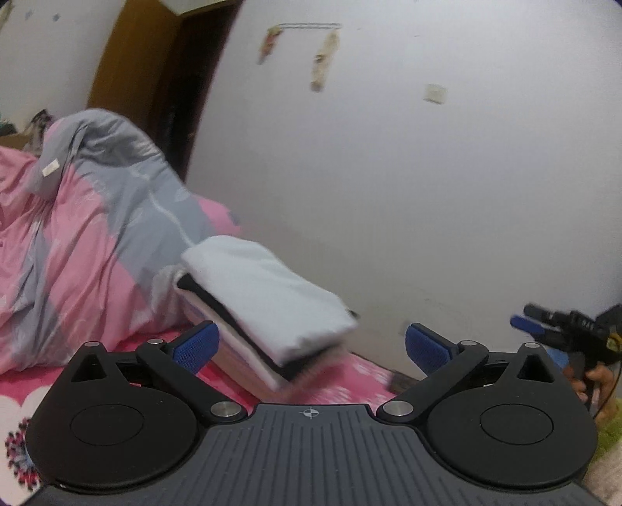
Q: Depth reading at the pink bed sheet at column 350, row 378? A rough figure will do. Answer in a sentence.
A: The depth is 0.58 m.
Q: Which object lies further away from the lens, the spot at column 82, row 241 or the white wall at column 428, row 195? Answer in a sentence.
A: It's the white wall at column 428, row 195.
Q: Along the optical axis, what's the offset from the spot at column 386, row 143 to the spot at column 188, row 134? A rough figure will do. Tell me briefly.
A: Something like 0.57 m.
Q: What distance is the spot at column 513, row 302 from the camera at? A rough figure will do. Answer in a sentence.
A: It's about 1.05 m away.
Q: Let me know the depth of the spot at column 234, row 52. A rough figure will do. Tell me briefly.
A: Maybe 1.50 m.
